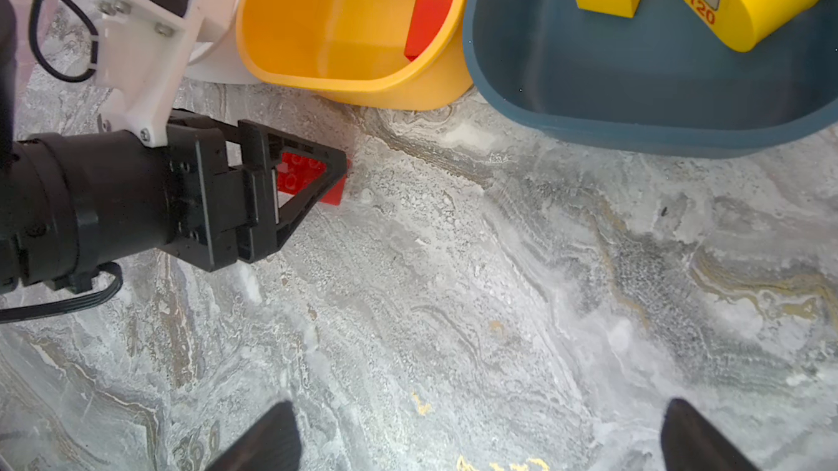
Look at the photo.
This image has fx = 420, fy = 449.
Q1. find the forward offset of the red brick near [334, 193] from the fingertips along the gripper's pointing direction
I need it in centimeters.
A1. About 20.2 cm, forward only.

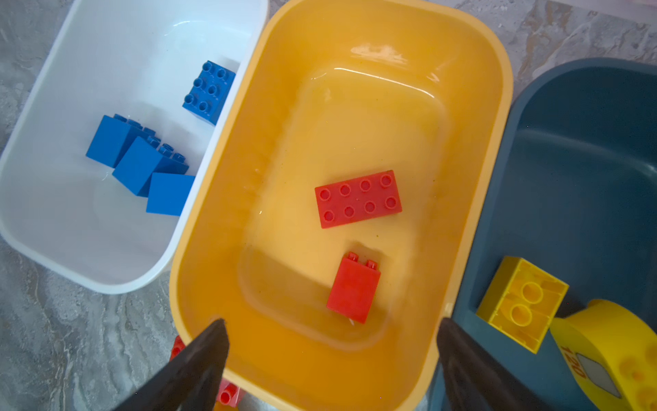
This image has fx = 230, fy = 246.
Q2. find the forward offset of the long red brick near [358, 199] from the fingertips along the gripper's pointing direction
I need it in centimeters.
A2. About 9.9 cm, forward only.

